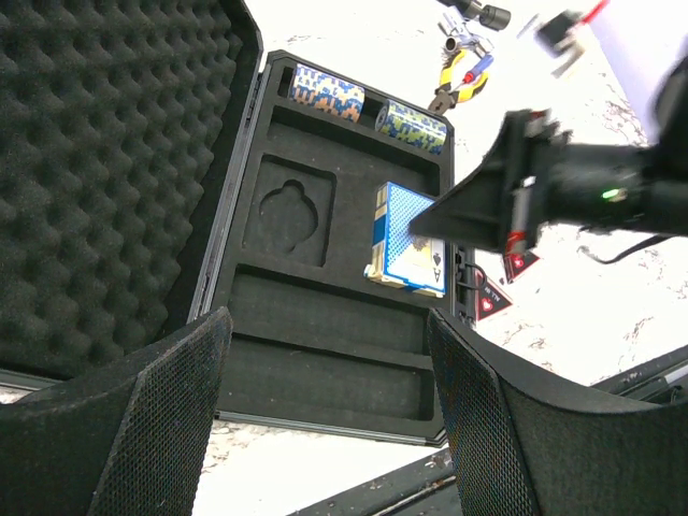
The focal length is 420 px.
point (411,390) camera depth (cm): 35.1
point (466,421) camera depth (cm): 10.6
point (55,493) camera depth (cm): 6.3
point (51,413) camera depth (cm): 6.1
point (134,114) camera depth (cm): 27.1
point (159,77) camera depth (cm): 29.4
